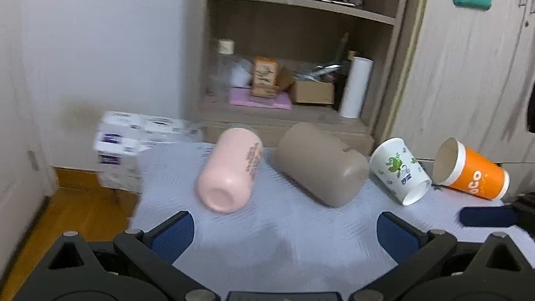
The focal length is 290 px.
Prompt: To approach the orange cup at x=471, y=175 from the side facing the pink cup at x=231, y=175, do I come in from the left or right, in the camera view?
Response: left

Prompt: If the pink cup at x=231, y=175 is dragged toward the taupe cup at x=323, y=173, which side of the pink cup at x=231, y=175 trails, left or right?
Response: left

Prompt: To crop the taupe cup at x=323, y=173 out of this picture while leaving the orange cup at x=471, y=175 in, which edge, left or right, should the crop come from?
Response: left

